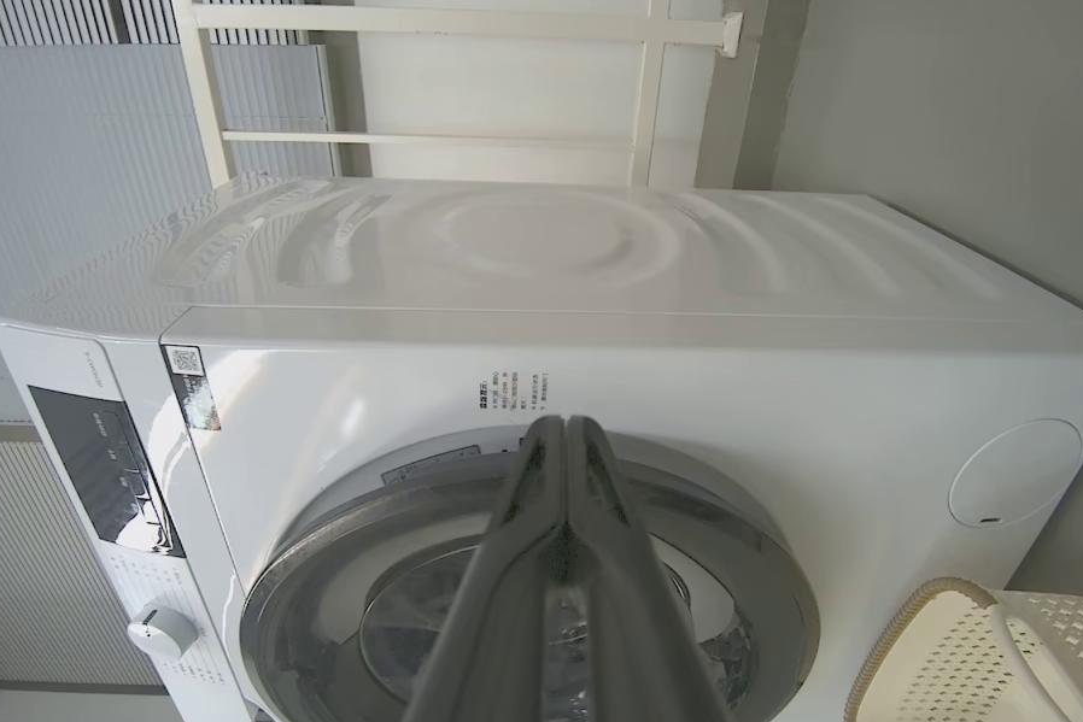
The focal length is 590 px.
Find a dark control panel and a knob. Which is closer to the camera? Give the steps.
Dark control panel: pixel (95, 457), depth ≈ 35.9 cm
Knob: pixel (163, 633), depth ≈ 41.1 cm
Compare the depths: 35.9 < 41.1
Closer: dark control panel
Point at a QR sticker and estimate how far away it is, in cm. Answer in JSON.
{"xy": [186, 367], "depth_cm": 33.1}
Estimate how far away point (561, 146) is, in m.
1.069
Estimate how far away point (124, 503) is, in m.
0.376
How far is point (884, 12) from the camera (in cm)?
73.1
